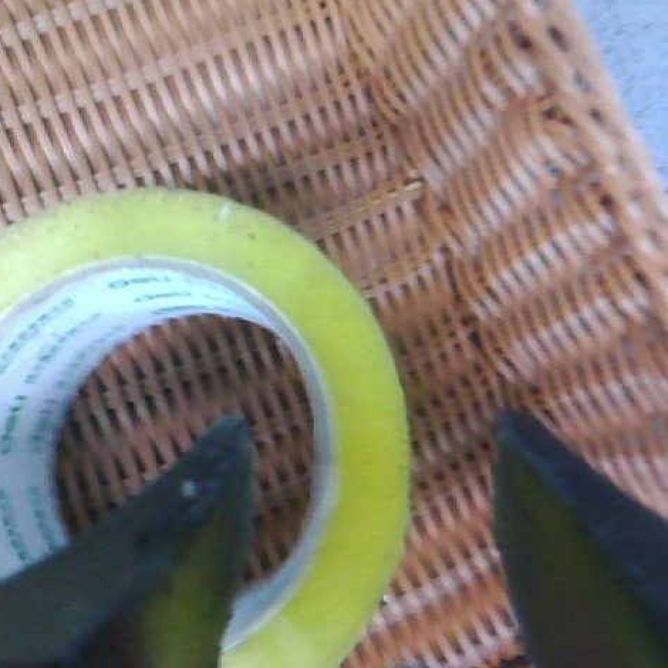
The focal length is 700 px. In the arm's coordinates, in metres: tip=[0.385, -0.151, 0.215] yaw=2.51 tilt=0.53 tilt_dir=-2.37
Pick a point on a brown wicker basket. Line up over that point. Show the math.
Brown wicker basket: pixel (437, 131)
Going straight down, the gripper lands at: (351, 479)
Error right in the image ≈ 0.026 m
Error up in the image ≈ 0.095 m
Image right, in the arm's axes = (cos(yaw), sin(yaw)) = (cos(2.51), sin(2.51)) = (-0.807, 0.590)
Image up, in the arm's axes = (-sin(yaw), cos(yaw)) = (-0.590, -0.807)
Move = error right × image right + error up × image up = 0.026 × (-0.807, 0.590) + 0.095 × (-0.590, -0.807) = (-0.077, -0.061) m
Target = tip + move = (0.385, -0.151) + (-0.077, -0.061) = (0.308, -0.212) m
Length of the move = √((-0.077)² + (-0.061)²) = 0.098 m
Lined up before moving (within 0.02 m)? 0.098 ≥ 0.02, so no
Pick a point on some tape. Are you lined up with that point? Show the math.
Tape: pixel (26, 316)
Going straight down, the gripper lands at: (351, 479)
Error right in the image ≈ -0.069 m
Error up in the image ≈ 0.032 m
Image right, in the arm's axes = (cos(yaw), sin(yaw)) = (cos(2.51), sin(2.51)) = (-0.807, 0.590)
Image up, in the arm's axes = (-sin(yaw), cos(yaw)) = (-0.590, -0.807)
Move = error right × image right + error up × image up = -0.069 × (-0.807, 0.590) + 0.032 × (-0.590, -0.807) = (0.037, -0.067) m
Target = tip + move = (0.385, -0.151) + (0.037, -0.067) = (0.422, -0.218) m
Length of the move = √(0.037² + (-0.067)²) = 0.077 m
Lined up (within 0.02 m)? 0.077 ≥ 0.02, so no
